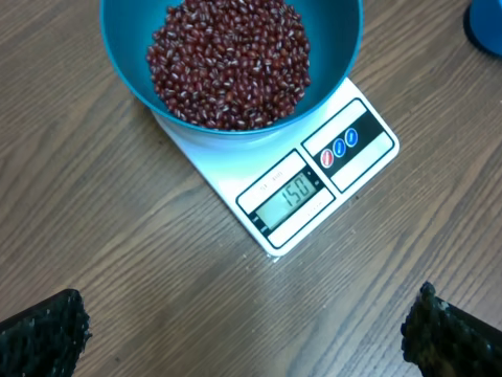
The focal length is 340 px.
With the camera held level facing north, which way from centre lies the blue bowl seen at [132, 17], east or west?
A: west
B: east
A
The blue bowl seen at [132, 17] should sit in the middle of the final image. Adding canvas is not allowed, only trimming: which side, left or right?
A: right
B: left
A
